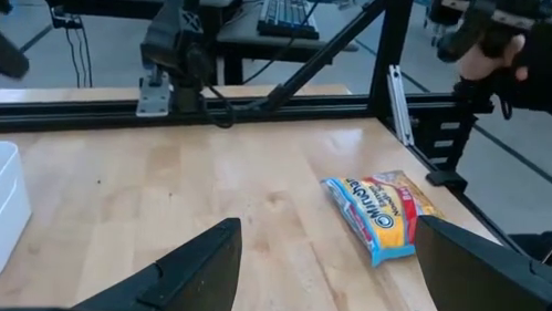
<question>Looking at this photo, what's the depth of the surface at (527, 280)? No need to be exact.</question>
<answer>From the viewpoint of this photo, the surface at (527, 280) is 6 cm away.</answer>
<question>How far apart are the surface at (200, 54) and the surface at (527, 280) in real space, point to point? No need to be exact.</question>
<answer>The 3D distance between the surface at (200, 54) and the surface at (527, 280) comes to 56 cm.</answer>
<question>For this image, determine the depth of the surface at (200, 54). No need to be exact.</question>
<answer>The z-distance from the camera to the surface at (200, 54) is 57 cm.</answer>
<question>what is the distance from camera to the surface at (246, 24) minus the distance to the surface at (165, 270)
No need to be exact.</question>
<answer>The depth gap between the surface at (165, 270) and the farther surface at (246, 24) is 91 cm.</answer>
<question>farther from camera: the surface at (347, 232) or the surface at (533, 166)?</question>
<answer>Between the surface at (347, 232) and the surface at (533, 166), the more distant from the lens is the surface at (533, 166).</answer>
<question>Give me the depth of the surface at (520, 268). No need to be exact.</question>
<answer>The surface at (520, 268) has a depth from the camera of 7 cm.</answer>
